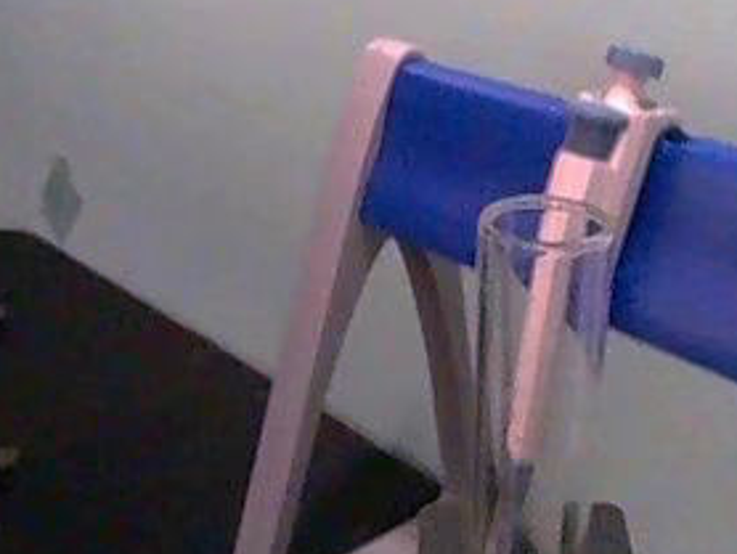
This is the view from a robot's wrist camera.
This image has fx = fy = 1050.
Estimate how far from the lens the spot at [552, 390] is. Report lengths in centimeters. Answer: 12.6 centimeters
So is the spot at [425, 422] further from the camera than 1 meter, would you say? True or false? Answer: false
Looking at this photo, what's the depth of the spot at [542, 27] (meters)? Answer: 0.486 meters
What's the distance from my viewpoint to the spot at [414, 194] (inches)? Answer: 15.9 inches
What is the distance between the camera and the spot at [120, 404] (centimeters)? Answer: 69.0 centimeters
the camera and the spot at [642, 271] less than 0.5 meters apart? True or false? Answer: true
